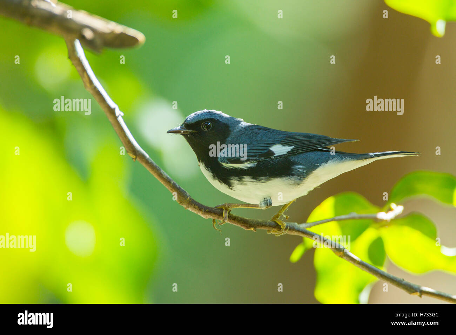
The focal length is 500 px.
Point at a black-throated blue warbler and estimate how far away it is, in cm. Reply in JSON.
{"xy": [266, 160], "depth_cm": 24.7}
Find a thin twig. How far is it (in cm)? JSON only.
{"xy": [358, 217], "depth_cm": 22.9}
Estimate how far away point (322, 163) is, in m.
0.25
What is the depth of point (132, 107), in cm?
27.5
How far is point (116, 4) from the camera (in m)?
0.28
